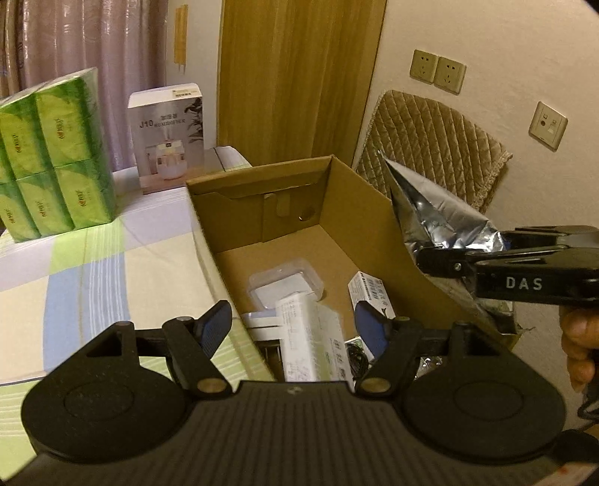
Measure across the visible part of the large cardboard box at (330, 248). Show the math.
Physical span ~ 21.0 cm
Edge pixels: (319, 158), (339, 312)
Apparent span = sqrt((339 - 319)**2 + (312 - 158)**2) = 155 px
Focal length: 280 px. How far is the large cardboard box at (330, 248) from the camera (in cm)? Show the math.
Distance = focal length * physical span / apparent span = 280 * 21.0 / 155 = 37.9 cm
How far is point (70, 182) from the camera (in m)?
0.333
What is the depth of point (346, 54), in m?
0.665
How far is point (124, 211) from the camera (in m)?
0.439
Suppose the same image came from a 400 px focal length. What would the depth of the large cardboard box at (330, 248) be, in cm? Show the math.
Distance = focal length * physical span / apparent span = 400 * 21.0 / 155 = 54.2 cm
